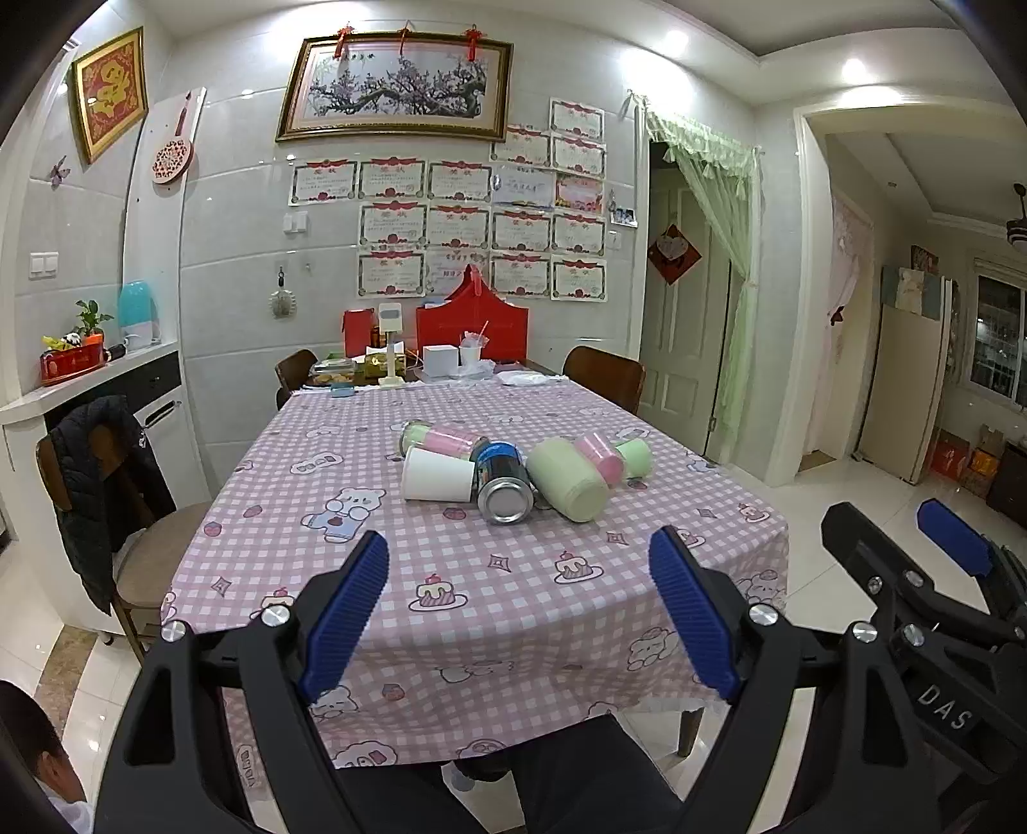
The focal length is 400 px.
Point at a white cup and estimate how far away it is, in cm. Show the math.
Pixel: (433, 476)
Opposite edges: (434, 500), (441, 454)
Apparent span = sqrt((441 - 434)**2 + (500 - 454)**2) = 47 px
Physical span ~ 5.9 cm
Distance from the camera = focal length * physical span / apparent span = 400 * 5.9 / 47 = 50.2 cm
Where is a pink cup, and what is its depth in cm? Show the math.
Pixel: (601, 447)
Opposite edges: (583, 435), (621, 478)
Apparent span = sqrt((621 - 583)**2 + (478 - 435)**2) = 57 px
Physical span ~ 8.7 cm
Distance from the camera = focal length * physical span / apparent span = 400 * 8.7 / 57 = 61.1 cm
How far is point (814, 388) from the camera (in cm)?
195.9
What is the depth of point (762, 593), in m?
0.456
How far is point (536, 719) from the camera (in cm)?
37.5
